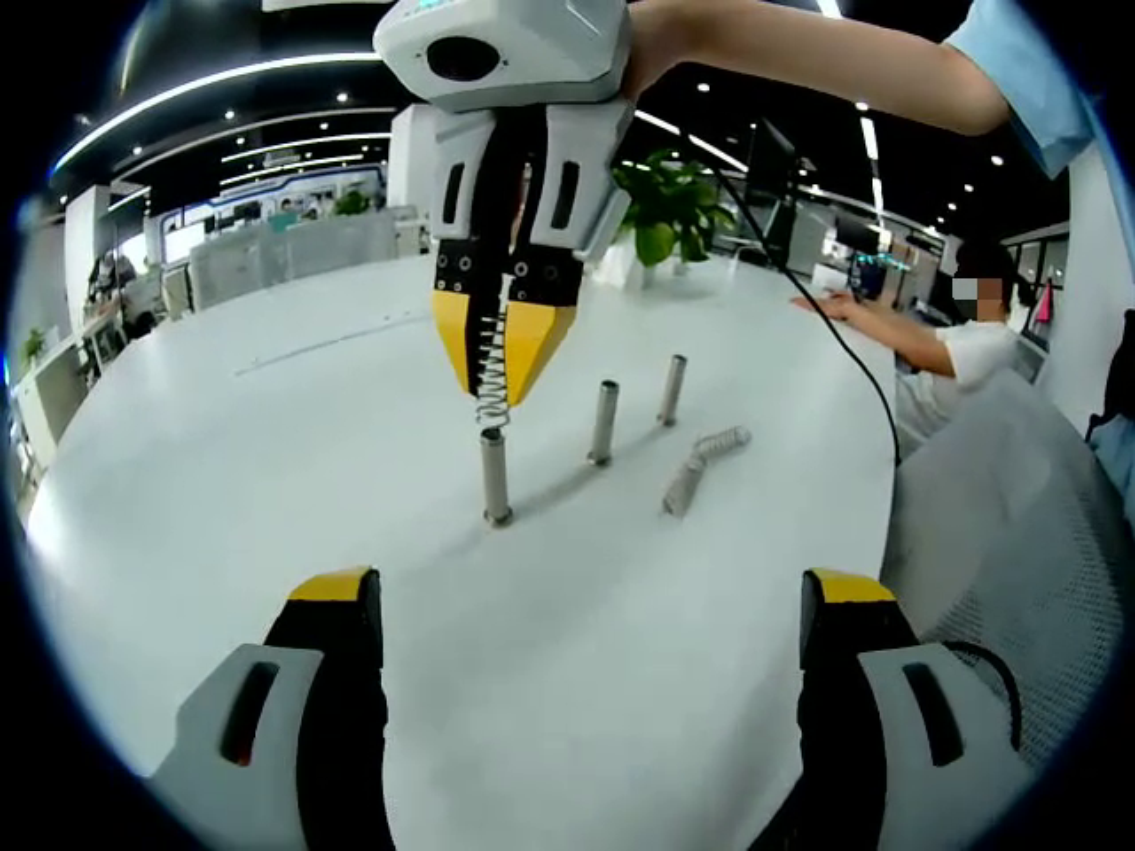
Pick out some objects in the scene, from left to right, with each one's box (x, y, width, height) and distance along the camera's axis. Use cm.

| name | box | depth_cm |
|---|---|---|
| green potted plant | [333, 190, 38, 26] | 221.1 |
| metal post | [481, 427, 32, 100] | 19.0 |
| metal post | [587, 379, 32, 87] | 24.5 |
| green potted plant | [614, 149, 120, 120] | 60.6 |
| metal post | [658, 355, 28, 72] | 27.3 |
| black monitor | [747, 119, 51, 81] | 140.5 |
| black monitor | [835, 216, 45, 39] | 338.4 |

